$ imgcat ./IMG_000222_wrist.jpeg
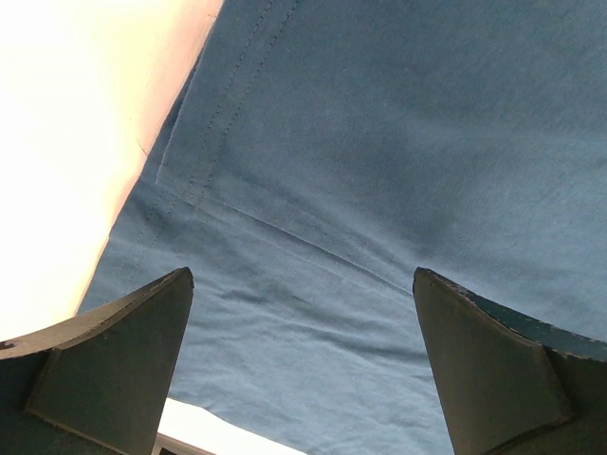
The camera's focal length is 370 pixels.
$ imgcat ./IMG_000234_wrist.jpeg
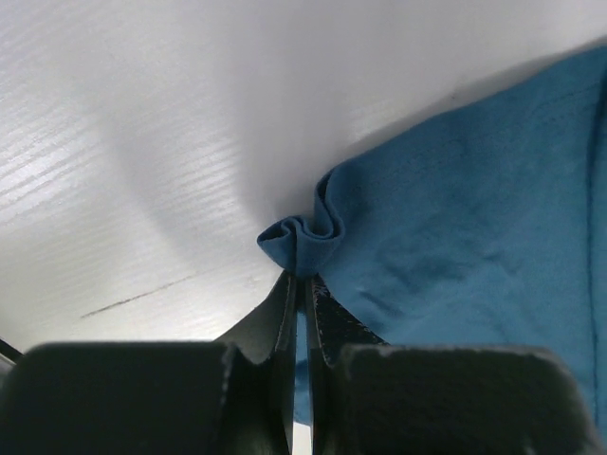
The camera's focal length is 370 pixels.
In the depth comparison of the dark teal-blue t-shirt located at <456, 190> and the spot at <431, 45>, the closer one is the spot at <431, 45>.
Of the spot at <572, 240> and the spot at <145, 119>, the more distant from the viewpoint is the spot at <572, 240>.
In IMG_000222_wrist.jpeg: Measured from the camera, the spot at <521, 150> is 13.9 cm away.
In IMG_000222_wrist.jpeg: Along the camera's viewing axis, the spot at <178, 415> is 27.0 cm out.
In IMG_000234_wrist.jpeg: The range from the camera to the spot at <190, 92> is 10.7 cm.
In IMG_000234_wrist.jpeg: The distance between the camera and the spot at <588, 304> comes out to 16.5 cm.
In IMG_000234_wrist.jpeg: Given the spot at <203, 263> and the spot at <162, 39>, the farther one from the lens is the spot at <203, 263>.
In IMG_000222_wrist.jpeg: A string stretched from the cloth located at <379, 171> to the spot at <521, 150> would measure 5.3 cm.
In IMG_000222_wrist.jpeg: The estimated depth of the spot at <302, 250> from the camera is 17.4 cm.
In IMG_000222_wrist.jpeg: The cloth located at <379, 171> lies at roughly 14.9 cm from the camera.
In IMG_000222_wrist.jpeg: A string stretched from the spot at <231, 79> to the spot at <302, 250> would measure 8.0 cm.
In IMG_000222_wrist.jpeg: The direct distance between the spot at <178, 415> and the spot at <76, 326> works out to 21.8 cm.
